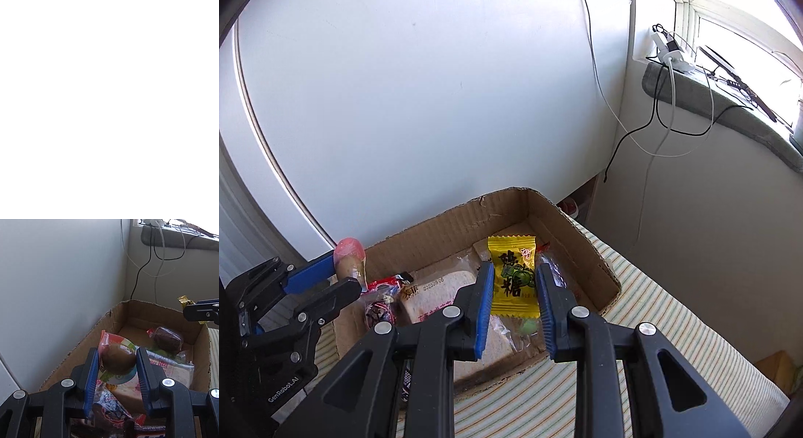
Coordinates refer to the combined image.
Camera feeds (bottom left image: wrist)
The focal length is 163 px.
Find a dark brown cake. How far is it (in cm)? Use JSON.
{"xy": [167, 339], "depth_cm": 26.8}
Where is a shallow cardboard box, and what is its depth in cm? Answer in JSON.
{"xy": [204, 359], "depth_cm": 21.0}
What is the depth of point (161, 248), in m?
0.578
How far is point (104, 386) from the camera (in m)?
0.174
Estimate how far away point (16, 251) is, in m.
0.116
